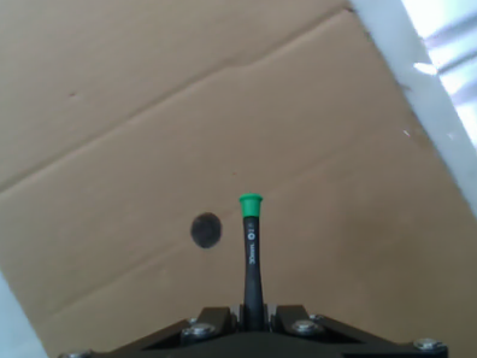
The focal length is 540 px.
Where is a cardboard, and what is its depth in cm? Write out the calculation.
Position in the image: (134, 86)
Opposite edges: (26, 311), (402, 95)
Size in pixels = √((402 − 26)² + (311 − 95)²) = 434 px
Physical size ≈ 28.7 cm
Distance = focal length × physical size ÷ size in pixels = 540 × 28.7 ÷ 434 = 35.7 cm
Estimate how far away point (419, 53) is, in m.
0.359
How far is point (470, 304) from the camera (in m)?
0.355
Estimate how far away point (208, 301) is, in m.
0.360
